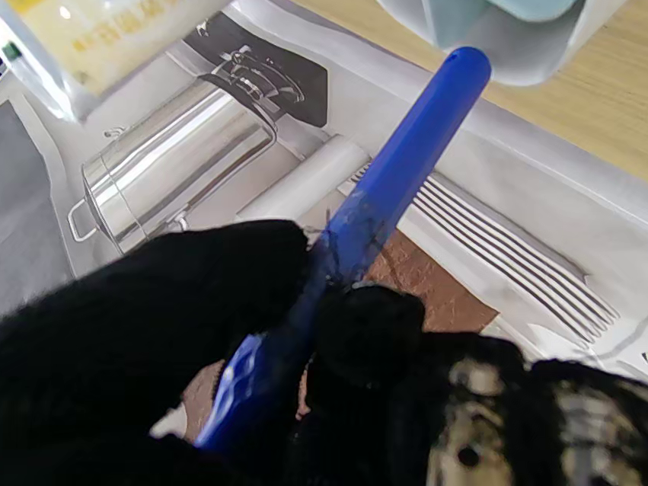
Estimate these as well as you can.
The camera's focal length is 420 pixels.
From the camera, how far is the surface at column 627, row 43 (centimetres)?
Roughly 21.6 centimetres.
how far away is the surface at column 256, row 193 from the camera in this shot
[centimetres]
49.2 centimetres.
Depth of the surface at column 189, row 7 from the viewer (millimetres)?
The surface at column 189, row 7 sits about 108 millimetres away.
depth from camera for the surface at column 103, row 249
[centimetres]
Approximately 51.0 centimetres.
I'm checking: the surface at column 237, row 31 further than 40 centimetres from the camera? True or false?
True.
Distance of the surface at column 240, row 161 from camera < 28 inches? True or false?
True.
